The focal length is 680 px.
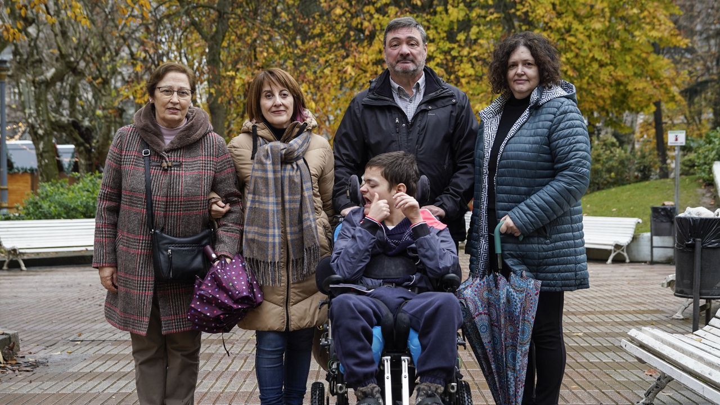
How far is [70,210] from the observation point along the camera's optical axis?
623 inches

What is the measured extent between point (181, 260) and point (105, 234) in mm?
474

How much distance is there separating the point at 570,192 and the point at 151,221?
2.27 meters

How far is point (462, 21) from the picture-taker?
17500 millimetres

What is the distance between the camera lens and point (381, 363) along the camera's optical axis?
3117 millimetres

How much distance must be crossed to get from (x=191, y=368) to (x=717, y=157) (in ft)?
56.5

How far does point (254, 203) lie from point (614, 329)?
17.1 ft

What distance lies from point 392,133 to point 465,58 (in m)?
12.0

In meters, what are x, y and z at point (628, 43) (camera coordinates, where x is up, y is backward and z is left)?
(4.07, -17.39, -6.84)

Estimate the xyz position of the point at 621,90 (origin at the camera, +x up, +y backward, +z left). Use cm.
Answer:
(296, -1797, -690)

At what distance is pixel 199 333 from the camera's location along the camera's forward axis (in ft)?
13.3

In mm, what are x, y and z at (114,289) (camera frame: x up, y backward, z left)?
(-497, -3873, 1395)

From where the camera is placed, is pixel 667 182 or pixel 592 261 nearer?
pixel 592 261

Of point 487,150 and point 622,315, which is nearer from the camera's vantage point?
point 487,150

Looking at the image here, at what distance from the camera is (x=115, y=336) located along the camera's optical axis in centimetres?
743

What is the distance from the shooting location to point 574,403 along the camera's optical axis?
4832 millimetres

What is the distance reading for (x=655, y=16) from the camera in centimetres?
1705

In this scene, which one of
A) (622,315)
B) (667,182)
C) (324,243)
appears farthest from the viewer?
(667,182)

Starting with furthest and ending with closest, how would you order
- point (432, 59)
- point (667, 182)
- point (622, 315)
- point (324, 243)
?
1. point (667, 182)
2. point (432, 59)
3. point (622, 315)
4. point (324, 243)

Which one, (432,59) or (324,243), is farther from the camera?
(432,59)

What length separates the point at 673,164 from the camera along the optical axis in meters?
29.3

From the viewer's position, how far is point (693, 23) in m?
28.6

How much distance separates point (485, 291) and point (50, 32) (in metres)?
24.3
